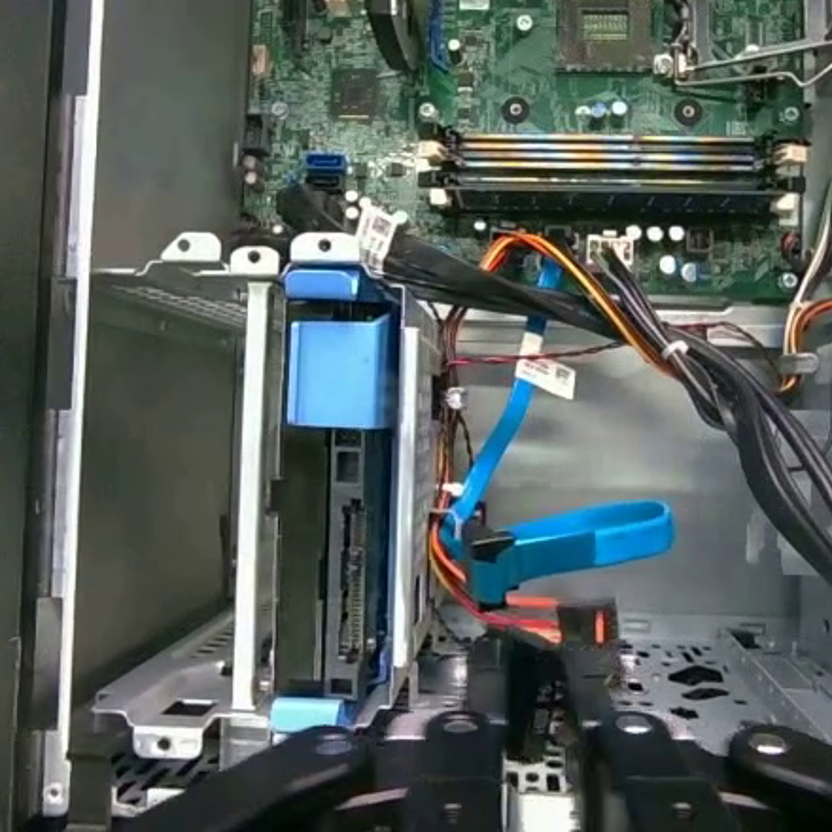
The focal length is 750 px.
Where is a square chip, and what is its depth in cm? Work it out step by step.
Position in the image: (606, 17)
Endpoints: (559, 25), (653, 27)
Size in the image = √((653 − 559)² + (27 − 25)²) = 94 px
Real size ≈ 4.1 cm
Depth = focal length × real size ÷ size in the image = 750 × 4.1 ÷ 94 = 32.7 cm
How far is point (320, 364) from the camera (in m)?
0.18
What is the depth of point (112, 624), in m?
0.23
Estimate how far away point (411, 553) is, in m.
0.20
